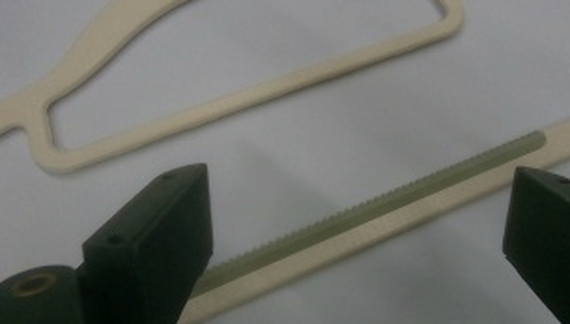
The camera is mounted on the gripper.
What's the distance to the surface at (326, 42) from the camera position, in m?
Looks like 0.146 m.

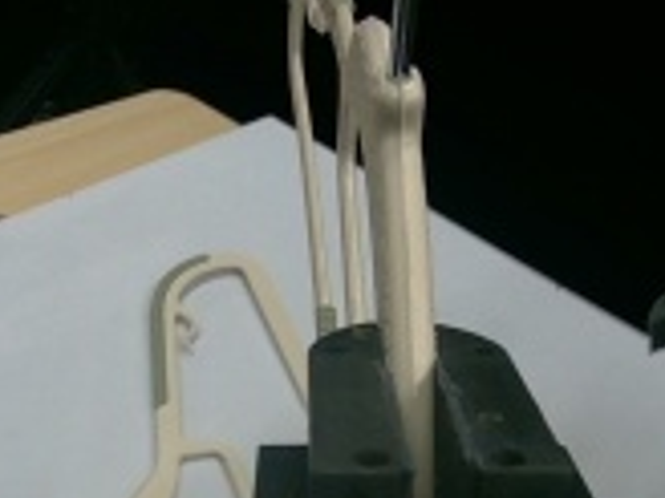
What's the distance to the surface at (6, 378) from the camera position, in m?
Looks like 0.390 m.

